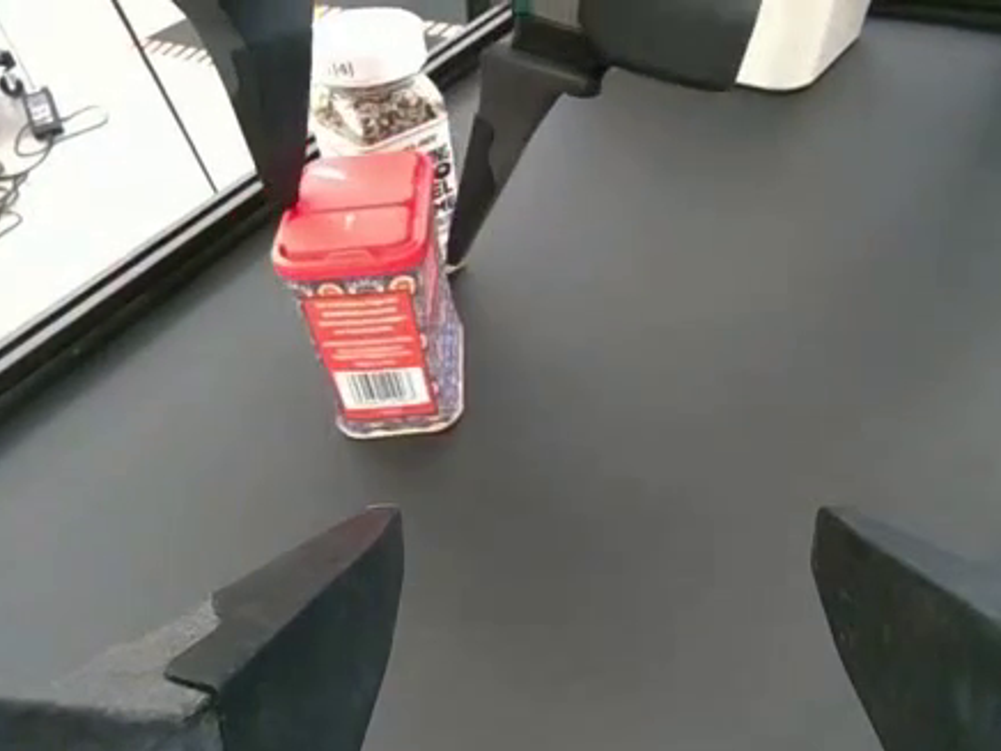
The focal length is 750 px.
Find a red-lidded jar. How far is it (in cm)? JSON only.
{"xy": [359, 267], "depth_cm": 22.3}
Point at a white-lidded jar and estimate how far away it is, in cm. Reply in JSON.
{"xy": [379, 113], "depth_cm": 27.7}
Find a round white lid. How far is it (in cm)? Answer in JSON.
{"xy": [370, 47], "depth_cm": 27.2}
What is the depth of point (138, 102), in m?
2.542
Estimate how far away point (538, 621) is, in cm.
22.5
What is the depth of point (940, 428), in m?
0.267
